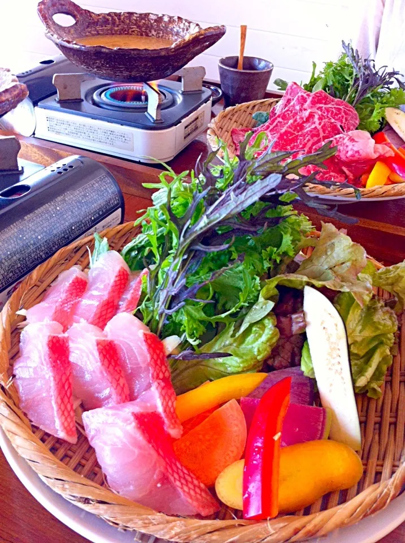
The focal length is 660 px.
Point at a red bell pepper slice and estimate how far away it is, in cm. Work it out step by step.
Location: (265, 454)
Edge pixels: (255, 518), (275, 383)
Size in the image = √((275 - 255)² + (518 - 383)²) = 136 px
Physical size ≈ 8.3 cm
Distance = focal length · physical size / size in the image = 660 · 8.3 / 136 = 40.3 cm
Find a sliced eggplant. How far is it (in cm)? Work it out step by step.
Location: (332, 366)
Edge pixels: (310, 287), (355, 449)
Size in the image = √((355 - 310)² + (449 - 287)²) = 168 px
Physical size ≈ 11.5 cm
Distance = focal length · physical size / size in the image = 660 · 11.5 / 168 = 45.2 cm
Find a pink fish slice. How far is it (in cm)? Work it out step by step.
Location: (46, 380)
Edge pixels: (36, 323), (55, 435)
Size in the image = √((55 - 36)² + (435 - 323)²) = 114 px
Physical size ≈ 7.5 cm
Distance = focal length · physical size / size in the image = 660 · 7.5 / 114 = 43.4 cm
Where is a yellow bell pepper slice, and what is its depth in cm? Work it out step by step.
Location: (216, 393)
Edge pixels: (175, 409), (266, 373)
Size in the image = √((266 - 175)² + (409 - 373)²) = 98 px
Physical size ≈ 6.7 cm
Distance = focal length · physical size / size in the image = 660 · 6.7 / 98 = 45.1 cm
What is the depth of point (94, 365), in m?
0.439
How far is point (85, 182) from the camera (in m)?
0.572
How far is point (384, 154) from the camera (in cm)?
66.6
